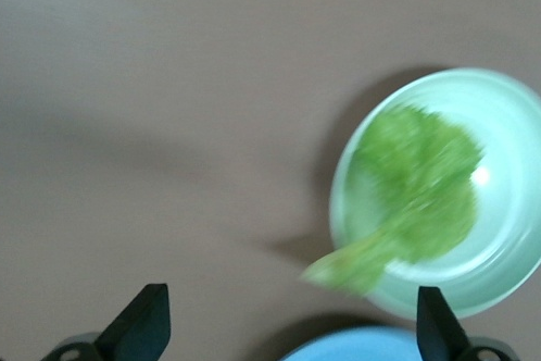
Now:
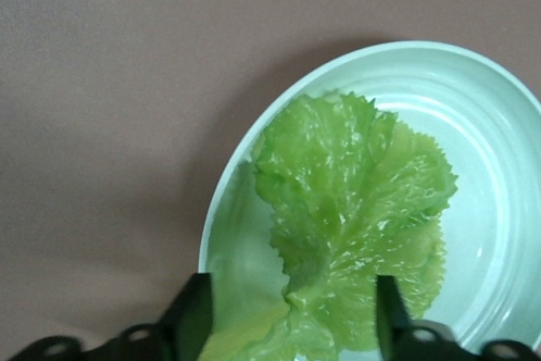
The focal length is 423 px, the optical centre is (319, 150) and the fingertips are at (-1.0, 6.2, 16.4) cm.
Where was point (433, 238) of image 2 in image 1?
[467, 190]
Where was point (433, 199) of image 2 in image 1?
[465, 165]
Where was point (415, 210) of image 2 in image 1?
[453, 173]
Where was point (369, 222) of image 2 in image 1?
[426, 181]
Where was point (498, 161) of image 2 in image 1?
[509, 137]
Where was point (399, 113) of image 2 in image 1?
[440, 113]
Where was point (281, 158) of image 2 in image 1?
[372, 148]
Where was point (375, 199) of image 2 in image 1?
[428, 167]
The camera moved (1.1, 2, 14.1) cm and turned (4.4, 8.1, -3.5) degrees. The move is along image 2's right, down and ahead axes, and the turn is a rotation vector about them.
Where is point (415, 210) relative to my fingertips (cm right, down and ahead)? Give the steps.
In image 1: (453, 173)
Lens distortion: small
Corrected for the turn = (453, 173) rotated by (-4.4, -8.1, 3.5) degrees = (388, 211)
Parallax in x = 388 - 415 = -27 px
Pixels from centre = 388 - 319 = 69 px
Depth = (focal length * move right - pixels from centre * move ahead) / parallax = (423 * 1.1 - 69 * 14.1) / (-27) = (465.3 - 972.9) / (-27) = -507.6 / (-27) = 18.8 cm
Right of the camera = (x - centre x) * depth / focal length = (415 - 319) * 18.8 / 423 = 4.3 cm
Down from the camera = (y - centre y) * depth / focal length = (210 - 150) * 18.8 / 423 = 2.7 cm
From the fingertips = (right, down, depth) - fingertips = (4.3, 2.7, 18.8) - (-1.0, 6.2, 16.4) = (5.3, -3.5, 2.4) cm
Between the fingers? no
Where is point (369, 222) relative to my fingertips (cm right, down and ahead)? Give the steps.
In image 1: (426, 181)
Lens distortion: small
Corrected for the turn = (426, 181) rotated by (-4.4, -8.1, 3.5) degrees = (362, 217)
Parallax in x = 362 - 369 = -7 px, too small to triangulate
Depth by eye: about 17.0 cm
Right of the camera = (x - centre x) * depth / focal length = (369 - 319) * 17.0 / 423 = 2.0 cm
Down from the camera = (y - centre y) * depth / focal length = (222 - 150) * 17.0 / 423 = 2.9 cm
From the fingertips = (right, down, depth) - fingertips = (2.0, 2.9, 17.0) - (-1.0, 6.2, 16.4) = (3.0, -3.3, 0.6) cm
Between the fingers? no
